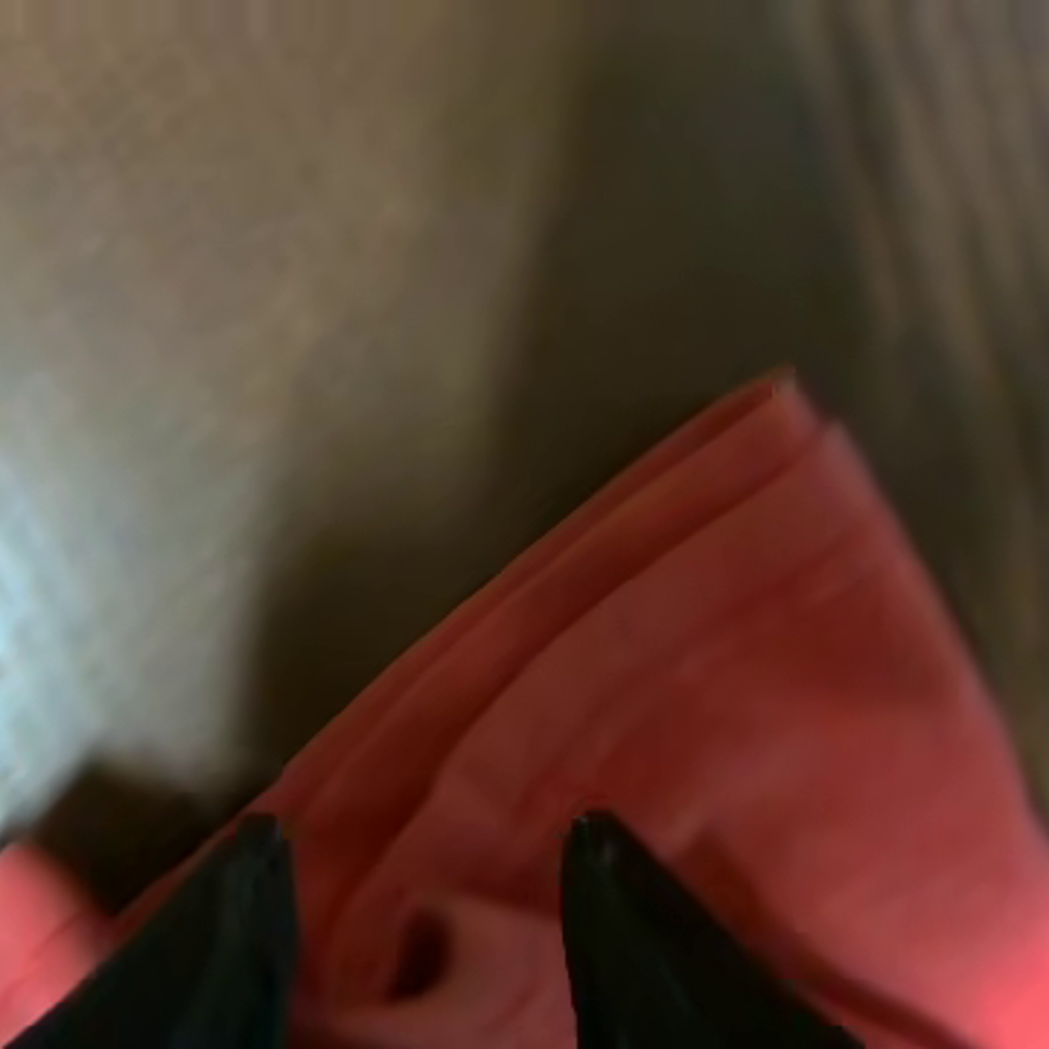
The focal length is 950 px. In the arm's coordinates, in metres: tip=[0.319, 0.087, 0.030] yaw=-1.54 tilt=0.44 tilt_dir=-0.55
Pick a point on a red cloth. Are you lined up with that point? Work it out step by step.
Red cloth: at (697, 674)
Going straight down, the gripper lands at: (357, 743)
Offset right in the image ≈ 0.049 m
Offset up in the image ≈ 0.008 m
Image right, in the arm's axes = (cos(yaw), sin(yaw)) = (cos(-1.54), sin(-1.54)) = (0.031, -1.000)
Image up, in the arm's axes = (-sin(yaw), cos(yaw)) = (1.000, 0.031)
Move = offset right · image right + offset up · image up = 0.049 · (0.031, -1.000) + 0.008 · (1.000, 0.031) = (0.010, -0.049) m
Goal = tip + move = (0.319, 0.087) + (0.010, -0.049) = (0.329, 0.038) m
Length of the move = √(0.010² + (-0.049)²) = 0.050 m
Lined up (within 0.02 m)? 0.050 ≥ 0.02, so no
